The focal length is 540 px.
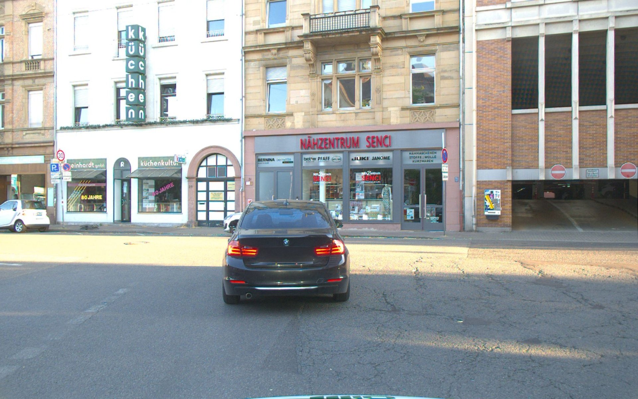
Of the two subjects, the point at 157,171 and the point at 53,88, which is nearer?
the point at 157,171

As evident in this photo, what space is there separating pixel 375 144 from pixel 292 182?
4.51m

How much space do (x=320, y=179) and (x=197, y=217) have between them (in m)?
7.01

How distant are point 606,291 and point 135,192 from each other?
2530 centimetres

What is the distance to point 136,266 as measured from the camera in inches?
477

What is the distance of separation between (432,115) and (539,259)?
42.3ft

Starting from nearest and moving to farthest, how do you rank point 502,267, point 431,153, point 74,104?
point 502,267
point 431,153
point 74,104

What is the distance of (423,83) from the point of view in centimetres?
3086

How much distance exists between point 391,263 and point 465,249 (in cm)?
401

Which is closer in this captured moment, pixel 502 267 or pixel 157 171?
pixel 502 267

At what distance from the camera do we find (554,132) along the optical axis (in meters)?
22.8

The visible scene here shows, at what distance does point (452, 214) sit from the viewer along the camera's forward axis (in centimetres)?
2378

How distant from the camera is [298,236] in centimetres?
680

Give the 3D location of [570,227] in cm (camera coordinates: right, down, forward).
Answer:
(1070, 130, 2336)

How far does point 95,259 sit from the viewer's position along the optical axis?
13.6 m

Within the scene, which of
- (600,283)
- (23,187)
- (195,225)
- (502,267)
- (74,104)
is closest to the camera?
(600,283)

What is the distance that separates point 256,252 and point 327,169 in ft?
73.8

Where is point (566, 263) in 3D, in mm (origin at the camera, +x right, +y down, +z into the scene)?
(5278, 1388, 11716)

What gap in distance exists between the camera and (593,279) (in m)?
9.52

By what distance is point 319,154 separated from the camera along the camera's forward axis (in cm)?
2586

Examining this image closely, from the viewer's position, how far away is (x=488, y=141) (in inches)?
921

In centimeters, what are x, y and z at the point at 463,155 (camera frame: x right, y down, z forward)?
(614, -172, 2368)

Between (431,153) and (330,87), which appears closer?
(431,153)
